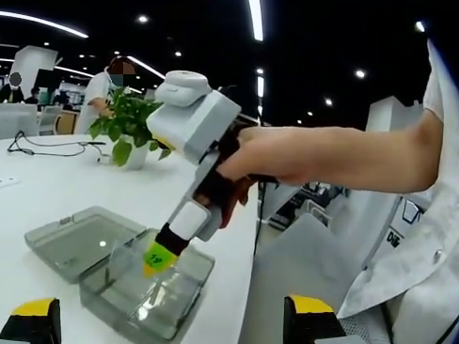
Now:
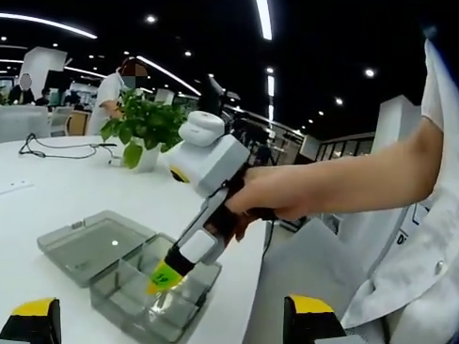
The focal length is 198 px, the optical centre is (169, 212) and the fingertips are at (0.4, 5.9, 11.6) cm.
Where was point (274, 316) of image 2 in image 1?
[269, 312]
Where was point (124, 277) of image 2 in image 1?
[115, 273]
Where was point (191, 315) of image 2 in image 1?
[185, 311]
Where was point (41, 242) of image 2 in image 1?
[29, 238]
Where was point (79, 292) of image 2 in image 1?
[68, 289]
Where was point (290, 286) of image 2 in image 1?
[281, 285]
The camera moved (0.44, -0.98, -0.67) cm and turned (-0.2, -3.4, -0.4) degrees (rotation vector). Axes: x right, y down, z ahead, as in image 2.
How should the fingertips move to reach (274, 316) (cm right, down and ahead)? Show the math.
Same point in image 1: (269, 312)
Lens distortion: too large to triangulate
Depth ≈ 24.1 cm
Right of the camera ≈ 15.9 cm
Down from the camera ≈ 15.8 cm
From the fingertips = (right, down, depth) - fingertips = (15.9, 15.8, 24.1) - (0.4, 5.9, 11.6) = (15.5, 9.9, 12.5) cm
Would closing now pinch that exact spot? no
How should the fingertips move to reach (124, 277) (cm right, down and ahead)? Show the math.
Same point in image 1: (115, 273)
Lens distortion: small
Corrected for the turn = (115, 273) rotated by (0.2, 3.4, 0.4) degrees = (127, 271)
Parallax in y = 271 - 277 = -6 px, too small to triangulate
Depth ≈ 24.9 cm
Right of the camera ≈ -6.0 cm
Down from the camera ≈ 8.6 cm
From the fingertips = (right, down, depth) - fingertips = (-6.0, 8.6, 24.9) - (0.4, 5.9, 11.6) = (-6.4, 2.7, 13.3) cm
Would closing now pinch that exact spot? no
